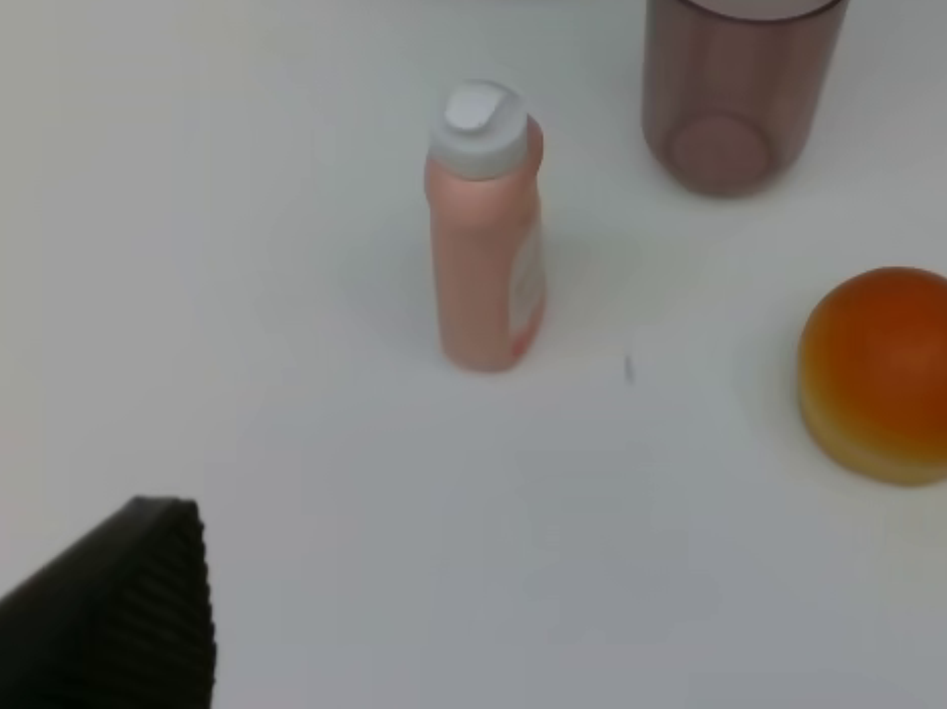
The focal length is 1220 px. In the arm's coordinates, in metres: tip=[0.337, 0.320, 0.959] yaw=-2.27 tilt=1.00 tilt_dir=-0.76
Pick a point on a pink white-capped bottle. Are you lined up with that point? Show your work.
Pink white-capped bottle: at (483, 235)
Where the gripper would land, going straight down: below the image
Error right in the image ≈ -0.011 m
Error up in the image ≈ 0.153 m
Image right, in the arm's axes = (cos(yaw), sin(yaw)) = (cos(-2.27), sin(-2.27)) = (-0.644, -0.765)
Image up, in the arm's axes = (-sin(yaw), cos(yaw)) = (0.765, -0.644)
Move = error right · image right + error up · image up = -0.011 · (-0.644, -0.765) + 0.153 · (0.765, -0.644) = (0.124, -0.090) m
Target = tip + move = (0.337, 0.320) + (0.124, -0.090) = (0.461, 0.230) m
Distance to move = √(0.124² + (-0.090)²) = 0.153 m
Lined up (within 0.02 m)? 0.153 ≥ 0.02, so no
